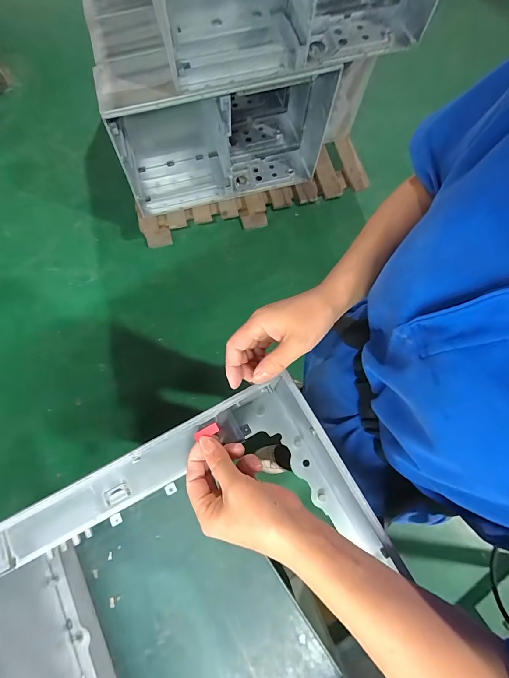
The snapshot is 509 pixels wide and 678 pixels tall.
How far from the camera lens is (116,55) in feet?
3.301

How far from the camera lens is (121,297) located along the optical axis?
1.352 meters

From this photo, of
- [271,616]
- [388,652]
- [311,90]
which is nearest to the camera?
[388,652]

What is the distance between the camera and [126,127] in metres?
1.147

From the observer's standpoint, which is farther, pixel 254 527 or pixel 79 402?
pixel 79 402

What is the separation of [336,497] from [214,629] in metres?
0.249

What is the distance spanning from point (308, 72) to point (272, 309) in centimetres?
106.1

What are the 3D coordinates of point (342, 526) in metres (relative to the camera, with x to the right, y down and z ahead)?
(0.100, 0.220, 0.404)

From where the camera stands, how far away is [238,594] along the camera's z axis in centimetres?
45.4

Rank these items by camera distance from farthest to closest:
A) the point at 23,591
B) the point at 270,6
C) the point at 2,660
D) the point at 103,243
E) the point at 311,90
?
the point at 103,243
the point at 311,90
the point at 270,6
the point at 23,591
the point at 2,660

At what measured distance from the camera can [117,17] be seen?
1065 millimetres

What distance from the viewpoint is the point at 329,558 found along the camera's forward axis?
24.2cm

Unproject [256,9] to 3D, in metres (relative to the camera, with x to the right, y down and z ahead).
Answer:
(0.001, -1.010, 1.020)

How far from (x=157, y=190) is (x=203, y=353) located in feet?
2.338

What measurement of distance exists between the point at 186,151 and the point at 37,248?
79.6cm

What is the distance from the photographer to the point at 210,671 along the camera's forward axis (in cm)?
42.6

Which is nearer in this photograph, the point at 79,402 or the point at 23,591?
the point at 23,591

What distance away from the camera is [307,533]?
0.249m

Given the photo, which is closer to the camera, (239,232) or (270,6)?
(270,6)

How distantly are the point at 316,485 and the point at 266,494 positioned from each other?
190 millimetres

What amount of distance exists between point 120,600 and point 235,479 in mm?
346

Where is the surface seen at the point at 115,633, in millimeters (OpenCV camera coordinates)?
(-187, 392, 430)

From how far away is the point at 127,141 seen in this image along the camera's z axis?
1.196m
